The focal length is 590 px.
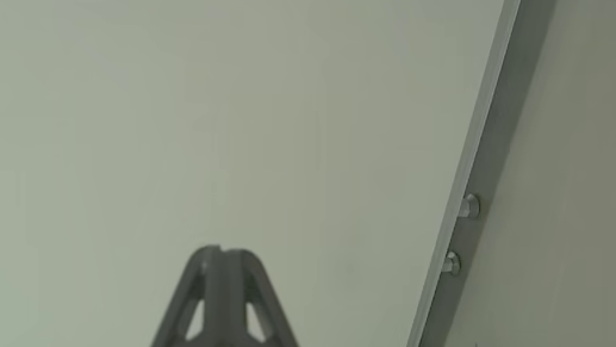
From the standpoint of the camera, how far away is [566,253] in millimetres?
698

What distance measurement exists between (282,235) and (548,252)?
30.7 cm

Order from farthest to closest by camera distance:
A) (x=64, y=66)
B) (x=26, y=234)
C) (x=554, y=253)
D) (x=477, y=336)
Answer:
(x=477, y=336), (x=554, y=253), (x=26, y=234), (x=64, y=66)

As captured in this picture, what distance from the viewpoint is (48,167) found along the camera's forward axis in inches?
24.61

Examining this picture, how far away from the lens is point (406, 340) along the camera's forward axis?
89.0 cm

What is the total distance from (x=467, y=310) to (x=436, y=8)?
1.464ft

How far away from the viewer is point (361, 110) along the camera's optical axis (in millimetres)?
698

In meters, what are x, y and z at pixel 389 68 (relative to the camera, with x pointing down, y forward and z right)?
(-0.115, 0.682, 0.087)

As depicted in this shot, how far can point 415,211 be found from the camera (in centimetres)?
78.4

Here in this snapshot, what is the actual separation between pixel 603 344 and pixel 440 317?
0.327 metres

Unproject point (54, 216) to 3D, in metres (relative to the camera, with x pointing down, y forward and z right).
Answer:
(0.050, 0.652, -0.298)

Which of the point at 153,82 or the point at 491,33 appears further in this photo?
the point at 491,33

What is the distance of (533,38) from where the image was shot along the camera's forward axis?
2.476 ft

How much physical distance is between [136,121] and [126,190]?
0.287 ft

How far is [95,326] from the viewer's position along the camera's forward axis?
2.413 feet

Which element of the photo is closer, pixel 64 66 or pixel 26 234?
pixel 64 66

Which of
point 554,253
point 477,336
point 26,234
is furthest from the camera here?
point 477,336

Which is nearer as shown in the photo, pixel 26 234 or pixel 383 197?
pixel 26 234

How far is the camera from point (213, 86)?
63.9 centimetres

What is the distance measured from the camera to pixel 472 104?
729mm

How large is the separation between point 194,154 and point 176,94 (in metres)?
0.075

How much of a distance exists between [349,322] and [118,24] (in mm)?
516

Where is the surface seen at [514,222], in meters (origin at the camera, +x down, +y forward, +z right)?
(0.063, 0.787, 0.255)
